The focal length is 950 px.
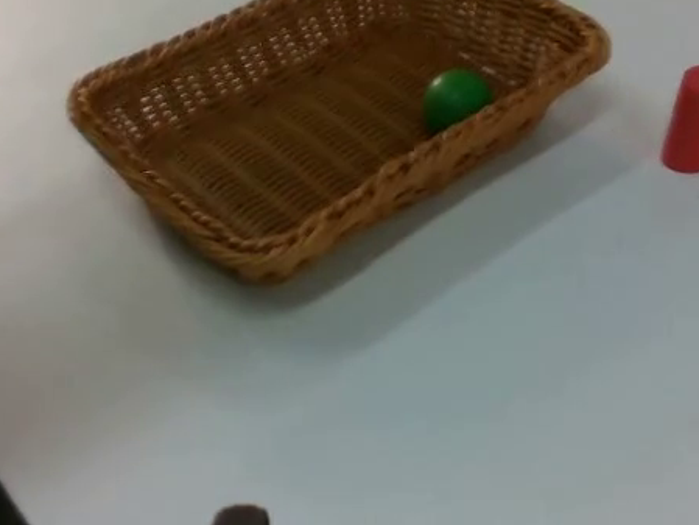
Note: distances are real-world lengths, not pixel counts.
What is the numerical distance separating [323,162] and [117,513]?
258 millimetres

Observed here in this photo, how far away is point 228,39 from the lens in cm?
61.4

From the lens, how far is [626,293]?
528mm

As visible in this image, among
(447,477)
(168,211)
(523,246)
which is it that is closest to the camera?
(447,477)

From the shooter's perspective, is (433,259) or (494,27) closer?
(433,259)

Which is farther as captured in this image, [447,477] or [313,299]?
[313,299]

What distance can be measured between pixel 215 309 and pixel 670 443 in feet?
0.799

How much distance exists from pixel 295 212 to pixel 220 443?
159mm

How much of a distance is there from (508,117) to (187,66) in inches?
7.95

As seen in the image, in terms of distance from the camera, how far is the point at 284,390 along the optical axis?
481 mm

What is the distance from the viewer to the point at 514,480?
1.450ft

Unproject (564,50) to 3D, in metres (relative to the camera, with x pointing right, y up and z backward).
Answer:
(0.135, 0.133, -0.615)

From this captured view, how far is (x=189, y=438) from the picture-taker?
1.510 ft

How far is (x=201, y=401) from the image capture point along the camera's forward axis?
477mm

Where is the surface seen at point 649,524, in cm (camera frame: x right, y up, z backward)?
(13.4, -11.7, -42.6)

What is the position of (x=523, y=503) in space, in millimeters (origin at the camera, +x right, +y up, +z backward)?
(80, -111, -433)

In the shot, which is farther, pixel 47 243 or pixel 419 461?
pixel 47 243

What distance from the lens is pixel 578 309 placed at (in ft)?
1.705

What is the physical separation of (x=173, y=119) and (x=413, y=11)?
0.660 ft

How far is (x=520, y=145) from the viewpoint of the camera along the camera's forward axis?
0.622 metres

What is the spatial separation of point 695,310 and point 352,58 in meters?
0.294

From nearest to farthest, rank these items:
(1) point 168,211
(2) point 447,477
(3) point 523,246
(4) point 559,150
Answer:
1. (2) point 447,477
2. (1) point 168,211
3. (3) point 523,246
4. (4) point 559,150

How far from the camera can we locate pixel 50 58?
70.2 cm
